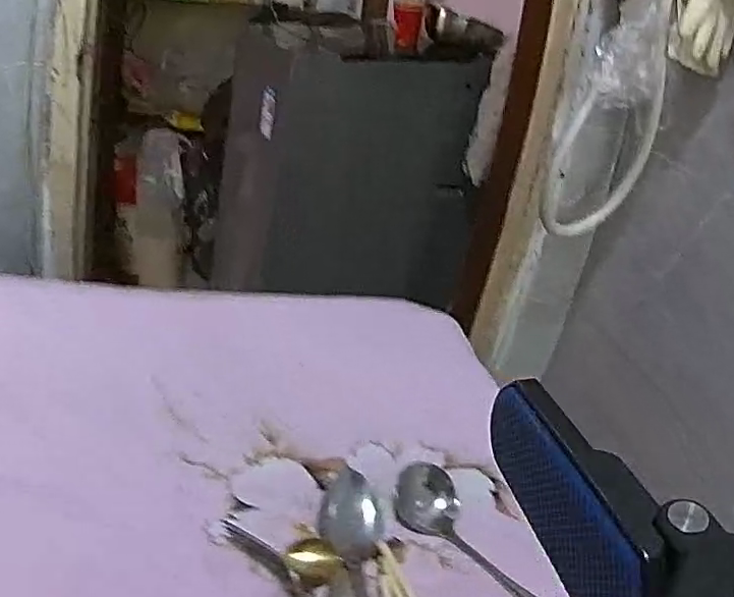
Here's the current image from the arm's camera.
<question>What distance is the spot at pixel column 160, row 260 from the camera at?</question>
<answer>177.3 centimetres.</answer>
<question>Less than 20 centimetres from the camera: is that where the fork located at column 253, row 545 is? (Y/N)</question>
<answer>N.</answer>
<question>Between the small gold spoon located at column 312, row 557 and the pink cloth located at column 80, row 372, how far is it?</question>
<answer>20.5 centimetres.</answer>
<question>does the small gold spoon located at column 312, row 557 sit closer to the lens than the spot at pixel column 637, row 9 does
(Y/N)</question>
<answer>Y.</answer>
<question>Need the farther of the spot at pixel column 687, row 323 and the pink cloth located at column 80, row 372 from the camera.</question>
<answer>The spot at pixel column 687, row 323.</answer>
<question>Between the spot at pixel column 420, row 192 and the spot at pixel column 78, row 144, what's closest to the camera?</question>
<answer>The spot at pixel column 78, row 144.</answer>
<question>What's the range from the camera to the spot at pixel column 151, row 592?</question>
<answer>27.4 centimetres.</answer>
